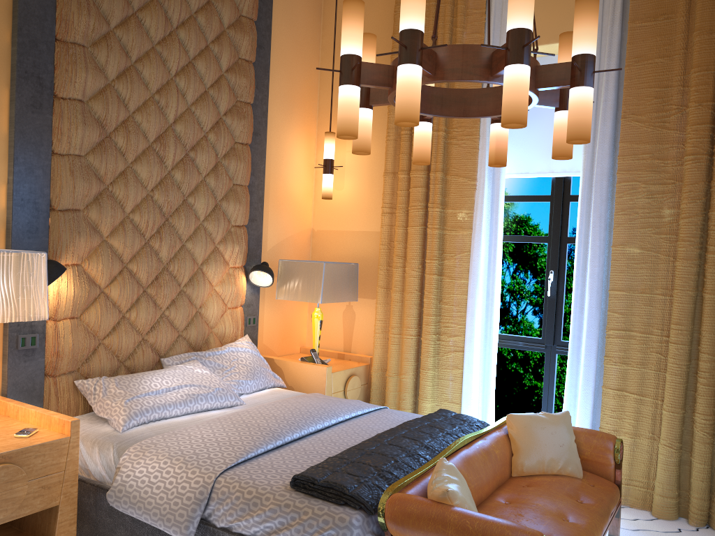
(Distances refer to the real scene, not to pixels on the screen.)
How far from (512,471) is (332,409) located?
40.8 inches

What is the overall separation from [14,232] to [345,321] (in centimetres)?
267

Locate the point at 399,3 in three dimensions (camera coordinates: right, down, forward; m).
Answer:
(0.31, -2.08, 4.63)

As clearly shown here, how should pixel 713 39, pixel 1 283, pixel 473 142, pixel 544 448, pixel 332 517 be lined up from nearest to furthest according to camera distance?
pixel 332 517
pixel 1 283
pixel 544 448
pixel 713 39
pixel 473 142

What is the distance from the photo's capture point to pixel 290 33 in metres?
4.89

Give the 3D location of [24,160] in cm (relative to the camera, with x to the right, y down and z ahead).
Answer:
(-167, -61, 310)

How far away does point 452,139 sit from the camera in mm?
4439

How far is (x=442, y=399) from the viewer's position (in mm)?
4528

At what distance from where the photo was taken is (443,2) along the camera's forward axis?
445 cm

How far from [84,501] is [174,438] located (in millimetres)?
529

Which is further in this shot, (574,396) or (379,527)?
(574,396)

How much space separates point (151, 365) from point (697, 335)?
3.29m

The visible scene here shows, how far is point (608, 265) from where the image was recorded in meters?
3.99

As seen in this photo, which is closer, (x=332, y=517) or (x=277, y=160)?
(x=332, y=517)

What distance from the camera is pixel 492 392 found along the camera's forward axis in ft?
14.4

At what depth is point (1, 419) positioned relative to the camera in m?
2.91

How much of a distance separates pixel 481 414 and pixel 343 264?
149 centimetres

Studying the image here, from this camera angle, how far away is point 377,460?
8.80 feet

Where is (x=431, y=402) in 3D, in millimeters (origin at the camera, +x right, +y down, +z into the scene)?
(537, 885, 4512)

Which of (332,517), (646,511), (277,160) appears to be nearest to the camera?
(332,517)

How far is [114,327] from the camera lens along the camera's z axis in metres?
3.60

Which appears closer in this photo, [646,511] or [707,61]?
[707,61]

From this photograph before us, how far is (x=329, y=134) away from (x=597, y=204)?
2.11m
